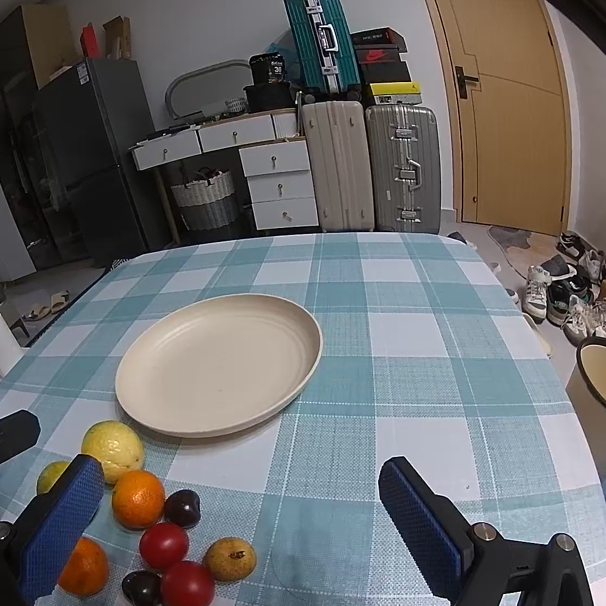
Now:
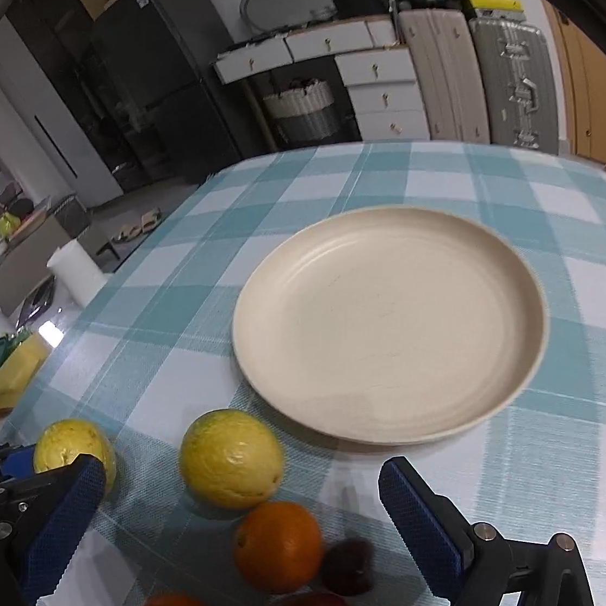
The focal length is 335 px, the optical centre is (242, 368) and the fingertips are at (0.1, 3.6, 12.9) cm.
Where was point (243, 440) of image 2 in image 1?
[118, 433]
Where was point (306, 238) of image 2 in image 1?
[169, 322]
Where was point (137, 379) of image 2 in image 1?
[51, 420]
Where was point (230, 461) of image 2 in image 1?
[109, 444]
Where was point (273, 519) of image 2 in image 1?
[134, 479]
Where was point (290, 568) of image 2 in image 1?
[145, 508]
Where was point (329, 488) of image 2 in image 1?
[175, 467]
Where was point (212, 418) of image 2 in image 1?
[100, 424]
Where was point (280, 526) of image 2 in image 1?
[137, 483]
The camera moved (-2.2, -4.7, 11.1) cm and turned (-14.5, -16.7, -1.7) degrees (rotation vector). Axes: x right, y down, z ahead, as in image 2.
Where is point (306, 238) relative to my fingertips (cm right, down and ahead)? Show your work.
Same point in image 1: (169, 322)
Lens distortion: too large to triangulate
Depth: about 25.8 cm
Right of the camera: about 5.3 cm
Down from the camera: about -10.7 cm
Offset = (right, down, depth) - fingertips = (5.3, -10.7, 25.8) - (0.1, 3.6, 12.9) = (5.2, -14.3, 12.9) cm
If I closed now, would that point be between the fingertips? no
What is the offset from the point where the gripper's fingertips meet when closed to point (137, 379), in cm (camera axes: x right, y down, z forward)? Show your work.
Same point in image 1: (51, 420)
Lens distortion: too large to triangulate
Depth: about 26.7 cm
Right of the camera: about -8.6 cm
Down from the camera: about 1.0 cm
Offset = (right, down, depth) - fingertips = (-8.6, 1.0, 26.7) - (0.1, 3.6, 12.9) = (-8.7, -2.6, 13.8) cm
If I closed now, would that point be between the fingertips? no
